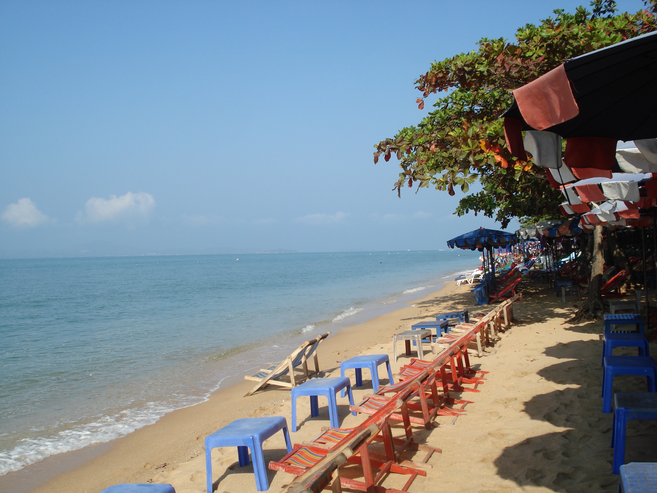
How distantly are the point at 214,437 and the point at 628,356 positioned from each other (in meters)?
3.69

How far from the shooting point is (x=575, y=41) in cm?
743

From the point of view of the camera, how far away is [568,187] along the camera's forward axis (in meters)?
4.31

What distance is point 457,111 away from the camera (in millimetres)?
9289

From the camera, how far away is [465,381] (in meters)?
5.56

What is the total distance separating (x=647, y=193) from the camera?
3955 millimetres

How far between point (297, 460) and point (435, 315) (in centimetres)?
1071

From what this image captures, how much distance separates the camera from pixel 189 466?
4.46 m

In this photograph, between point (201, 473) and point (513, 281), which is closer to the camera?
point (201, 473)

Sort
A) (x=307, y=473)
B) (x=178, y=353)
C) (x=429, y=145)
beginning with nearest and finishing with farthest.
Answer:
(x=307, y=473) → (x=429, y=145) → (x=178, y=353)

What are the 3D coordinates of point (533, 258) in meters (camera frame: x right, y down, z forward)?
(14.69, 0.87, 31.73)

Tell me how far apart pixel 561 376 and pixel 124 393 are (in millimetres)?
7320

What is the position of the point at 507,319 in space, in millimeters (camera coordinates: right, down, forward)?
(3722, 1516, 9172)

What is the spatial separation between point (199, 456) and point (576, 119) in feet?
15.2

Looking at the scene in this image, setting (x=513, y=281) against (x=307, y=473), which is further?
(x=513, y=281)

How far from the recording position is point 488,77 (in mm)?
8367

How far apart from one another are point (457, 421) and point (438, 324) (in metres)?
4.50

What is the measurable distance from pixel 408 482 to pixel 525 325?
271 inches

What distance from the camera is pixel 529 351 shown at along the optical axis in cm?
683

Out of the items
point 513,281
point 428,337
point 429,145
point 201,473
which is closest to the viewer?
point 201,473

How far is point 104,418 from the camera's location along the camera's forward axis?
6.87 m

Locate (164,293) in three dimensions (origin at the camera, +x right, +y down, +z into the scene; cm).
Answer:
(-1282, 368, 3453)

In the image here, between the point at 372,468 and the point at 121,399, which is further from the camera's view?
the point at 121,399
